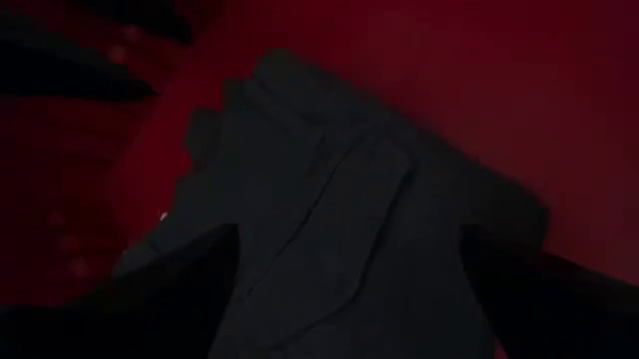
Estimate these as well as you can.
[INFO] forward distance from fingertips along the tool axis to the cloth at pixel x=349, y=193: 7 centimeters
